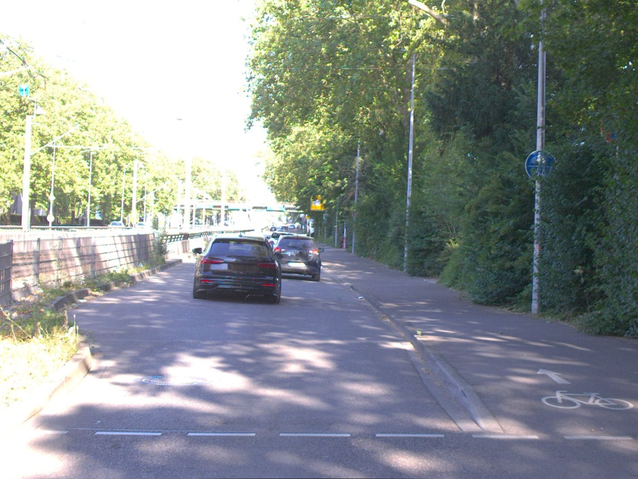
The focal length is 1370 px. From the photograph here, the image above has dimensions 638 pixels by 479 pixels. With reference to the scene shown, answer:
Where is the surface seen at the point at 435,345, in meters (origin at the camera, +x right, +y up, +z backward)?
(1.56, -1.40, -18.27)

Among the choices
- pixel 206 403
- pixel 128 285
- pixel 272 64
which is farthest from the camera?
pixel 272 64

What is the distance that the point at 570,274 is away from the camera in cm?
2456

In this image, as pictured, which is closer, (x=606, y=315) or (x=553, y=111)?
(x=606, y=315)

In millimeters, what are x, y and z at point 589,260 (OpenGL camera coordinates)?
(4743, -367, -23947)

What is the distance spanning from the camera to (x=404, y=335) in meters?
22.1

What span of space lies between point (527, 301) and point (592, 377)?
1532 centimetres

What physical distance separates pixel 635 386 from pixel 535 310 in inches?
561

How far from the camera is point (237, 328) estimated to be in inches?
851

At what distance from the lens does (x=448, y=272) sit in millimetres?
47412

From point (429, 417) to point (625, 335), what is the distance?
9.12 metres

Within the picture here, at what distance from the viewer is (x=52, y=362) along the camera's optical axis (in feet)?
42.9

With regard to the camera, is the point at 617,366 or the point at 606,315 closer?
the point at 617,366

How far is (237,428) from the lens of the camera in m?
10.7

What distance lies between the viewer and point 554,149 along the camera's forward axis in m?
29.8

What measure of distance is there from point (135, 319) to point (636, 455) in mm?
13719

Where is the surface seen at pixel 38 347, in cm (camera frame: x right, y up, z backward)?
(-322, -123, -1564)

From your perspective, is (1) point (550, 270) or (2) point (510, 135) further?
(2) point (510, 135)

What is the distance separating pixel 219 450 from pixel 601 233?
15739mm

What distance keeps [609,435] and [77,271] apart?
19206mm

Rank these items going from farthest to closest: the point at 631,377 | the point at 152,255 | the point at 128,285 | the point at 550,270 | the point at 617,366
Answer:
the point at 152,255, the point at 128,285, the point at 550,270, the point at 617,366, the point at 631,377

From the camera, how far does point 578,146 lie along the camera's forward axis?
24.8 m

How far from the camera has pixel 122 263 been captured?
1403 inches
